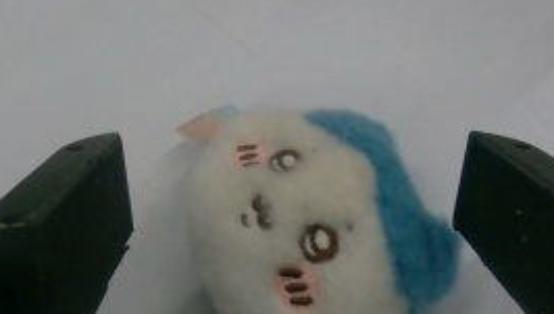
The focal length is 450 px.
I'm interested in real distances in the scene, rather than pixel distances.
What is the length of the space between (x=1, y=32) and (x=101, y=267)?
0.137 m

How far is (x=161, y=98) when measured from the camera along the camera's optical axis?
0.511ft

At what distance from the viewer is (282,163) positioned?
0.101 m

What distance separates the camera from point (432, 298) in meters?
0.096

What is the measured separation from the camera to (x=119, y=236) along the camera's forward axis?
9.7 centimetres

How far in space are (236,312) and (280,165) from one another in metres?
0.033

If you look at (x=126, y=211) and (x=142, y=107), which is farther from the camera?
(x=142, y=107)

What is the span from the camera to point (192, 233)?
0.328 feet

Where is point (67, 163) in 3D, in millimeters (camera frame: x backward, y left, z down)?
(-87, 41, 1)

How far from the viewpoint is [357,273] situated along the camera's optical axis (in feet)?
0.295

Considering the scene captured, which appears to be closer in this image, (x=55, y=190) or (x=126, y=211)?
(x=55, y=190)

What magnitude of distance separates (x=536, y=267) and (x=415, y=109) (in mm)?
74

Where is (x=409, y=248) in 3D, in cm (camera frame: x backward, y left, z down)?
(-9.4, -2.8, 1.9)

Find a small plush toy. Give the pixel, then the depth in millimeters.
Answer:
[309, 252], 91 millimeters

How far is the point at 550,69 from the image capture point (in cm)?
15.0

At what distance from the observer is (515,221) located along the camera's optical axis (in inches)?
3.38
